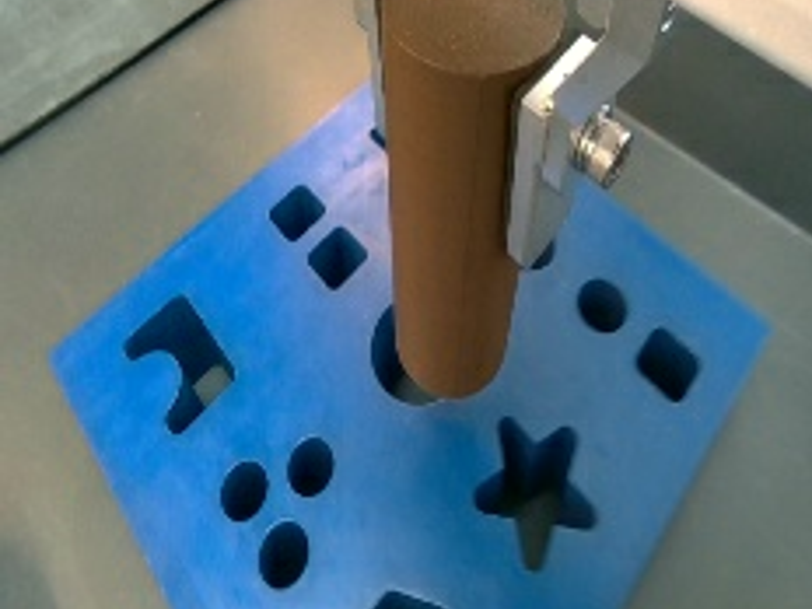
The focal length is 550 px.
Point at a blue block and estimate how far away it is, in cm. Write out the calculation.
Pixel: (295, 516)
Endpoints: (118, 295), (635, 576)
Apparent span = sqrt((635 - 118)^2 + (576 - 295)^2) = 588 px
Physical span: about 24.1 cm
Depth = focal length * physical span / apparent span = 550 * 24.1 / 588 = 22.5 cm
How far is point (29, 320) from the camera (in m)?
0.31
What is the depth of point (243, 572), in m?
0.20
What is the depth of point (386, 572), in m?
0.20
